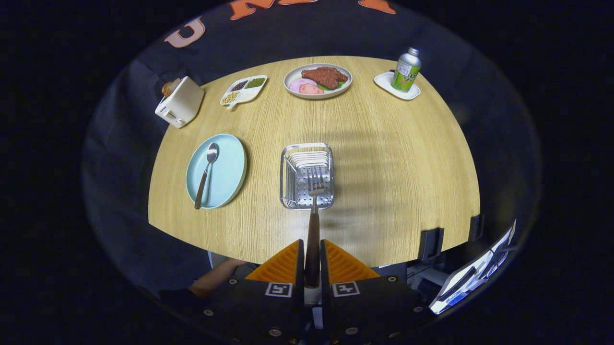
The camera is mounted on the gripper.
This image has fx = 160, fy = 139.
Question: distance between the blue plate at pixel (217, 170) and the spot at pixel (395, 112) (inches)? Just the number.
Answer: 19.7

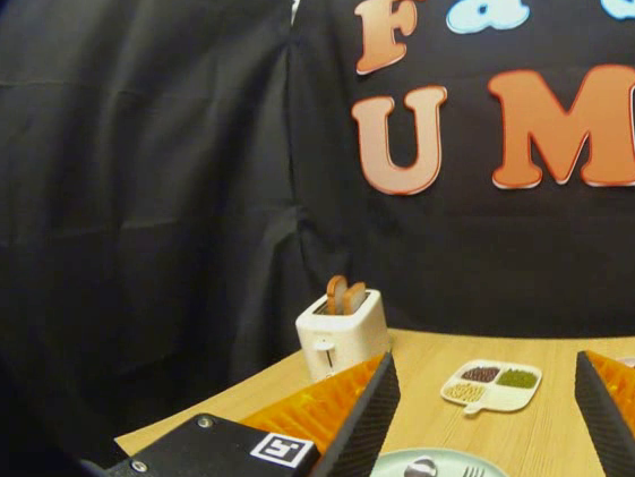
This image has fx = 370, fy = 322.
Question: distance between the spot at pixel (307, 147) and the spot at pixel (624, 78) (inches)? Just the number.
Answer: 38.1

